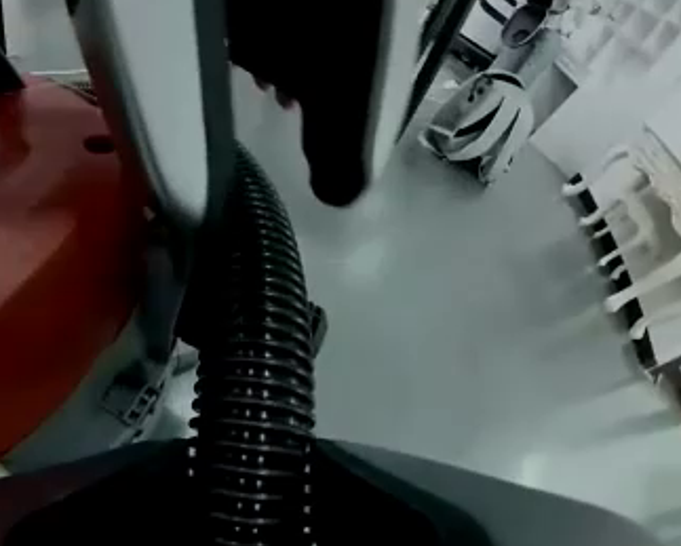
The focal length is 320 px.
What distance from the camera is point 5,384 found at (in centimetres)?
6.1

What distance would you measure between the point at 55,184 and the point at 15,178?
0.02 m

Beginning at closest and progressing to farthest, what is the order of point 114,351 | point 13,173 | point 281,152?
1. point 13,173
2. point 114,351
3. point 281,152

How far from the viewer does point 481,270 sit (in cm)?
105.7

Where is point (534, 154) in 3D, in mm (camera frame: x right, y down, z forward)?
(1557, -903, 2408)

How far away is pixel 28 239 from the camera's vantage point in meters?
0.07

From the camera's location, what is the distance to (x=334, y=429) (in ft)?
1.79

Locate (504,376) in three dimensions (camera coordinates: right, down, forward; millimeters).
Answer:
(464, 276, 865)

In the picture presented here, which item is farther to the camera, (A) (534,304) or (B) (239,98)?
(A) (534,304)

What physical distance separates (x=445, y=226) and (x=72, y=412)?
1100mm

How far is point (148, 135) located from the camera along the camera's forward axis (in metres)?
0.05

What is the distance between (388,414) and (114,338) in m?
0.60

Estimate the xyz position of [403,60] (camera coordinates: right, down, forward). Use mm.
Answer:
(23, -66, 93)

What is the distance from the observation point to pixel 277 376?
97 mm

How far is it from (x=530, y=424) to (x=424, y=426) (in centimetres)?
41.9

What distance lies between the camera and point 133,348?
145 mm

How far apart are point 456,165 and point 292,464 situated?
4.969 feet

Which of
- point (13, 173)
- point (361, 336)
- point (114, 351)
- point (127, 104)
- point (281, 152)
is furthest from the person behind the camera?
point (281, 152)

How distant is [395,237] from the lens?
2.982ft

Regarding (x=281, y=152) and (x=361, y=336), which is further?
(x=281, y=152)

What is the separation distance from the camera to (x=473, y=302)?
0.95m

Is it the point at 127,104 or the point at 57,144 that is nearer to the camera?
the point at 127,104

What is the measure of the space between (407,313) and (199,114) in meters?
0.76
